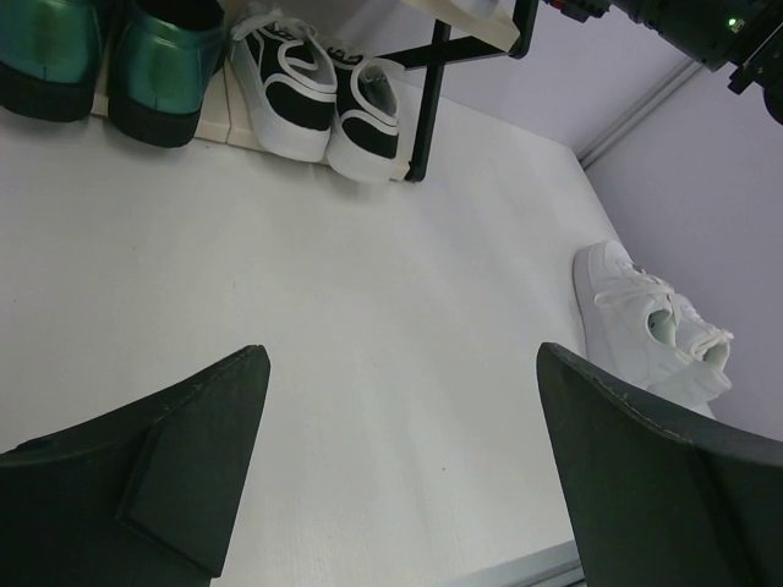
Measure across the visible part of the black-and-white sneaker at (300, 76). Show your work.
Physical span ~ 9.5 cm
Edges: (245, 94), (332, 67)
Apparent span = sqrt((332 - 245)**2 + (94 - 67)**2) = 91 px
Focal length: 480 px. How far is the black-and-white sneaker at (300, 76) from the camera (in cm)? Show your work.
Depth = focal length * physical span / apparent span = 480 * 9.5 / 91 = 50.1 cm
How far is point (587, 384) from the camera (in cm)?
10.8
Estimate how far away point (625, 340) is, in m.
0.626
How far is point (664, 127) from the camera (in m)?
0.931
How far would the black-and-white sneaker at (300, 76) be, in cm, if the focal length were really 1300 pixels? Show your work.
Depth = focal length * physical span / apparent span = 1300 * 9.5 / 91 = 135.7 cm
